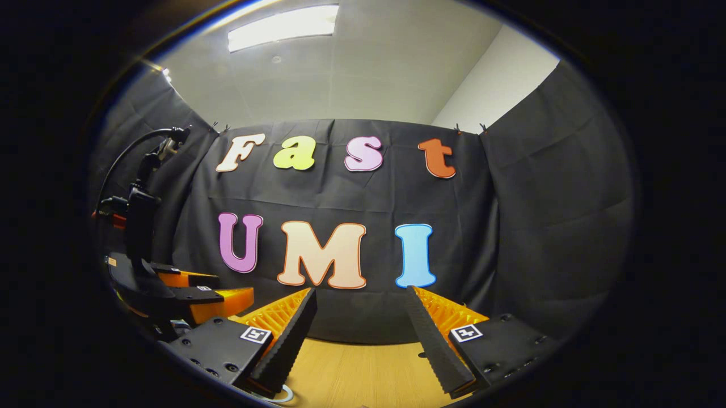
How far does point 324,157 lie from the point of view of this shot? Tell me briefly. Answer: Maybe 94.0 cm.
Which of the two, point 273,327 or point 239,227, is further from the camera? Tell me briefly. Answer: Farther: point 239,227
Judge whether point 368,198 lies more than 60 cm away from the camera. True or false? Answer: true
